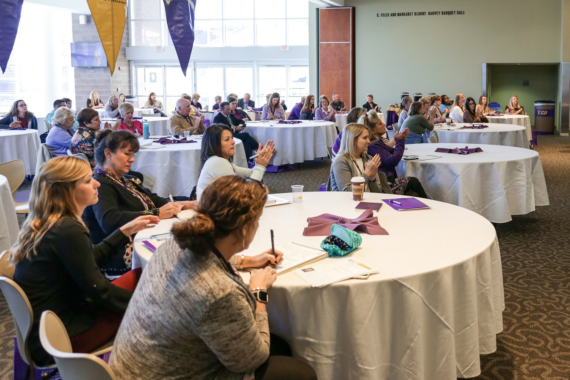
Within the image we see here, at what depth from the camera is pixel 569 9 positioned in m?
15.0

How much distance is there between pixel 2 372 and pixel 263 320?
73.8 inches

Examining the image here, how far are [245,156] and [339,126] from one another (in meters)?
5.57

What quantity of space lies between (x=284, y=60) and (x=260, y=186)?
17.7 metres

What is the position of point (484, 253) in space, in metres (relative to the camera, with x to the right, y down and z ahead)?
(0.89, 0.28, 2.26)

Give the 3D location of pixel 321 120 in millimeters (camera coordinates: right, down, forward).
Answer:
(833, -1576, 11461)

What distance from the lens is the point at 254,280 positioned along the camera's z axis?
1.85 meters

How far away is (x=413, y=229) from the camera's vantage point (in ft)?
8.67

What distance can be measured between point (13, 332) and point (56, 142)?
3629 millimetres

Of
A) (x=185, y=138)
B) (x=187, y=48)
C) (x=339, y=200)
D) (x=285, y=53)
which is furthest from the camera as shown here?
(x=285, y=53)

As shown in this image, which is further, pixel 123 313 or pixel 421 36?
pixel 421 36

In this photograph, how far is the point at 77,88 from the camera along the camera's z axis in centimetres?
1759

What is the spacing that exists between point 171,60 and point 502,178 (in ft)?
52.8

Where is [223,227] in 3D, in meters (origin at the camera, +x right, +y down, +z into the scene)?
(-0.18, 0.11, 1.48)

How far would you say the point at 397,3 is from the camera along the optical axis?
52.5 feet

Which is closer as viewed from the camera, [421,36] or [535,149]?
[535,149]

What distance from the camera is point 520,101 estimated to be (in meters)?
17.6

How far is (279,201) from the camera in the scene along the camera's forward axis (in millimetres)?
3326

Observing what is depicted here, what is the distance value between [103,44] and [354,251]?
3.47m

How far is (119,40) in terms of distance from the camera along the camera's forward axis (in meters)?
4.75

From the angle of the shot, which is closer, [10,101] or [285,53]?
[10,101]

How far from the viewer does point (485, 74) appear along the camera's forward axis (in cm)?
1580

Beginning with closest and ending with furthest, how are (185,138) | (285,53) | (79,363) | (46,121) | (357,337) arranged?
(79,363) < (357,337) < (185,138) < (46,121) < (285,53)
